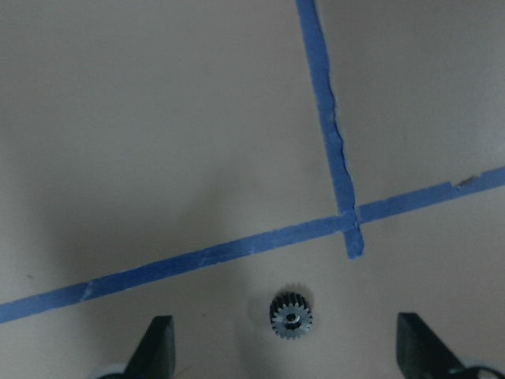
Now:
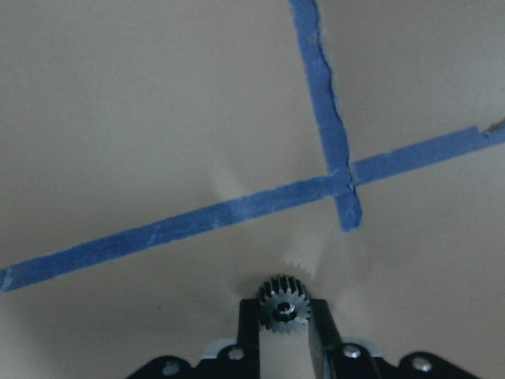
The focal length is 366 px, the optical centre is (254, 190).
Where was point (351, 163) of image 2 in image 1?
[356, 206]
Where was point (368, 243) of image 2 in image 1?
[368, 268]
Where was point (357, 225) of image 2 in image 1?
[360, 254]
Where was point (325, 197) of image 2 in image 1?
[336, 231]
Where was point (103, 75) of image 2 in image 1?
[177, 140]
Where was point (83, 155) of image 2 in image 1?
[156, 196]
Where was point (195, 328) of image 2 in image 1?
[231, 333]
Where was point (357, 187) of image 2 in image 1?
[361, 225]
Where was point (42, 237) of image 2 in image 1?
[119, 257]
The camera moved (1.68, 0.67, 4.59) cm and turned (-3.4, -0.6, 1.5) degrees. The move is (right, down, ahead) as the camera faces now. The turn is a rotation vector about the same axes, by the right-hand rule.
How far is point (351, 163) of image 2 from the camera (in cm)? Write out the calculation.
Same point in image 1: (356, 206)
Lens distortion: small
Without the rotation = (356, 206) rotated by (3.4, 0.6, -1.5) degrees = (360, 182)
Shift in y = 182 - 163 = 19 px
Pixels from centre = 182 - 190 = -8 px
Depth = (focal length × move down - pixels from centre × move ahead) / shift = (366 × 0.67 - (-8) × 4.59) / 19 = (245.22 - (-36.72)) / 19 = 281.94 / 19 = 14.8 cm
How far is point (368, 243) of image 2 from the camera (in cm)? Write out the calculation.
Same point in image 1: (368, 268)
Lens distortion: small
Without the rotation = (368, 268) rotated by (3.4, 0.6, -1.5) degrees = (373, 243)
Shift in x = 373 - 368 = 5 px, too small to triangulate
Depth ≈ 15.3 cm
